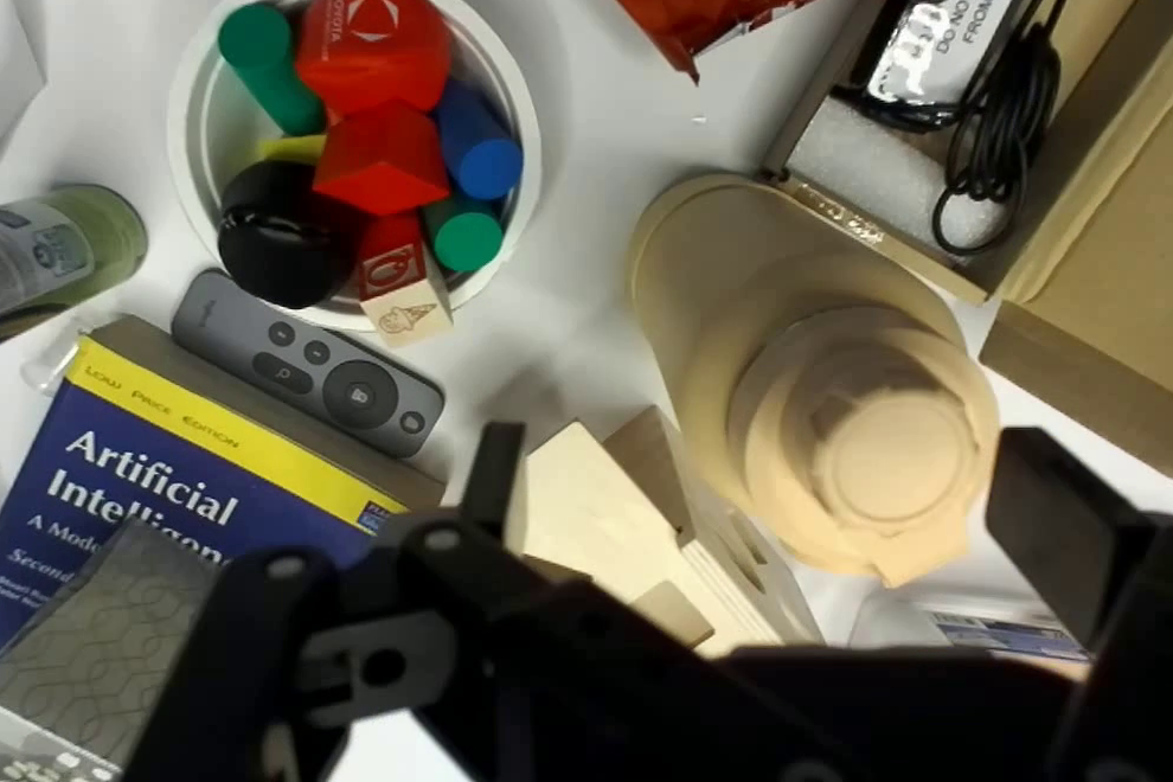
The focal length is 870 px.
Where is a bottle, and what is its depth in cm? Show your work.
Position in the image: (811, 271)
Endpoints: (714, 490), (900, 265)
Apparent size = √((900 - 714)² + (490 - 265)²) = 292 px
Real size ≈ 8.8 cm
Depth = focal length · real size / apparent size = 870 · 8.8 / 292 = 26.2 cm
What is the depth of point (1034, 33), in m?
0.395
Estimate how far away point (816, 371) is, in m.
0.218
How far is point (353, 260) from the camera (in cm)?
37.5
